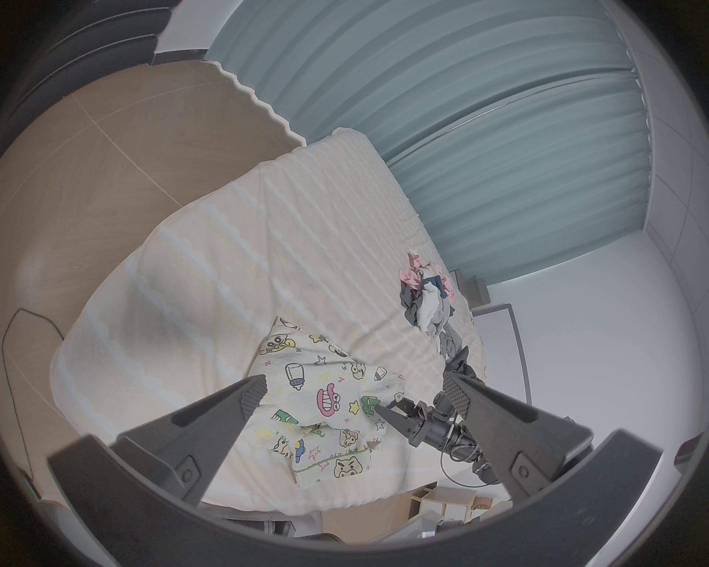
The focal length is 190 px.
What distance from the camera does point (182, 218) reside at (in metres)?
0.218

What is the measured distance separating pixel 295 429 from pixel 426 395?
1.830ft

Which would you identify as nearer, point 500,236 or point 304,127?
point 304,127

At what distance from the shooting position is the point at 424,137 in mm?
1025

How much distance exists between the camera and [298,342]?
0.876 feet

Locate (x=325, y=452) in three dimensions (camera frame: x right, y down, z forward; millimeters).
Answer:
(-45, 268, 241)

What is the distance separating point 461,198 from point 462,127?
1.753 ft

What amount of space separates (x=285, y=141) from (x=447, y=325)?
1527mm

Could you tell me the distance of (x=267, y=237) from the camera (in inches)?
12.60

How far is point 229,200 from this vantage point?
0.924ft

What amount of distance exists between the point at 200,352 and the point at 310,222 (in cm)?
33.3

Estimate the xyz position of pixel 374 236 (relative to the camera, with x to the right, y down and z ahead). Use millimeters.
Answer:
(71, -161, 641)

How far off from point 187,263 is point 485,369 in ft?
6.209

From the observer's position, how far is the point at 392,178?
109.1 centimetres

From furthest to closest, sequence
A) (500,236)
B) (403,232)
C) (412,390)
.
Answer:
(500,236) → (403,232) → (412,390)

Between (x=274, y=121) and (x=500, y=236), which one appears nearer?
(x=274, y=121)

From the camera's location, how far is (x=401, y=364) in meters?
0.524

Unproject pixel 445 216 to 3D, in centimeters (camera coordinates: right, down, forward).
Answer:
(76.0, -55.7, 145.7)

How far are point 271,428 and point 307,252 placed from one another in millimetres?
314

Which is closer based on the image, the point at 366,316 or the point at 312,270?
the point at 312,270

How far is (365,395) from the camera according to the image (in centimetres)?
31.1

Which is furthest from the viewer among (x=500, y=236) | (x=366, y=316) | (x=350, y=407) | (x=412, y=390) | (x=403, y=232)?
(x=500, y=236)

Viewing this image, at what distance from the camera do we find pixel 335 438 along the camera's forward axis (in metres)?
0.260
